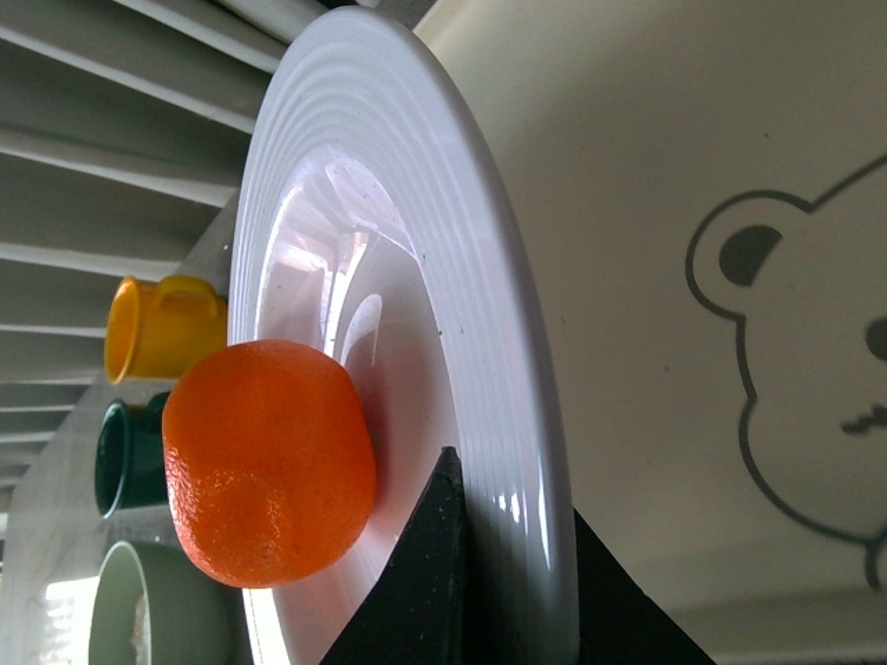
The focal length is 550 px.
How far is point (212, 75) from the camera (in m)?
0.338
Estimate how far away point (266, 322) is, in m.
0.201
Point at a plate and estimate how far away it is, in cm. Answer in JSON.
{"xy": [380, 256], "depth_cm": 15.3}
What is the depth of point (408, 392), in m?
0.151
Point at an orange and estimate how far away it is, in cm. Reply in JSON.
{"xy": [266, 437], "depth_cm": 13.9}
